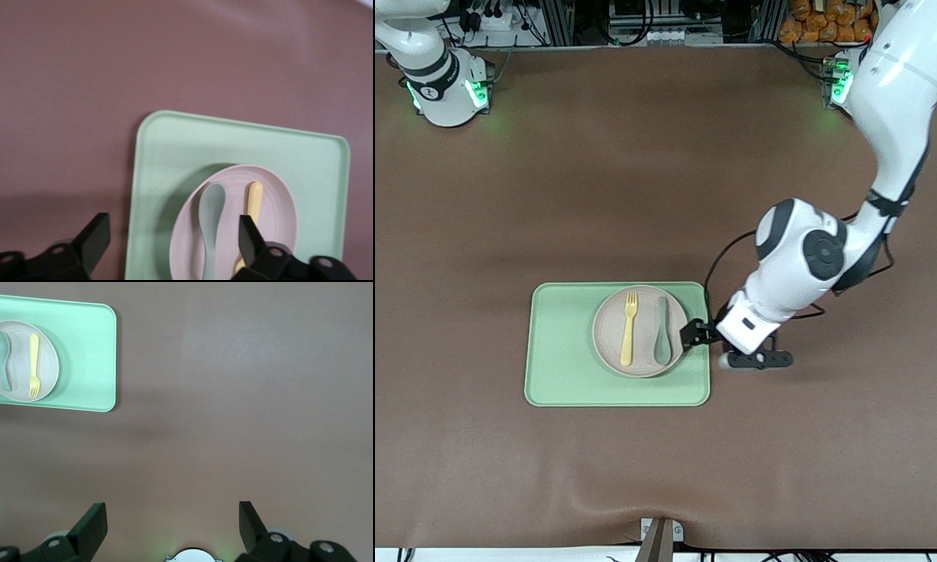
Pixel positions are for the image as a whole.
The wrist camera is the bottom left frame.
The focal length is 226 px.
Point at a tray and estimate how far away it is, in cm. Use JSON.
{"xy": [88, 352], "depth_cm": 57.1}
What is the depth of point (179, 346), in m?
0.56
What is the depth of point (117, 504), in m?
0.68
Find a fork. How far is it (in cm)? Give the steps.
Location: (34, 364)
Opposite edges: (34, 333), (34, 397)
Span in pixels = 397 − 333 = 64 px
True span ≈ 16.2 cm
Depth = focal length × true span / span in pixels = 226 × 16.2 / 64 = 57.2 cm
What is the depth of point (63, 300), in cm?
54.2
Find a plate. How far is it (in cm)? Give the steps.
Location: (48, 369)
Opposite edges: (29, 324), (29, 402)
Span in pixels = 402 − 324 = 78 px
True span ≈ 19.6 cm
Depth = focal length × true span / span in pixels = 226 × 19.6 / 78 = 56.8 cm
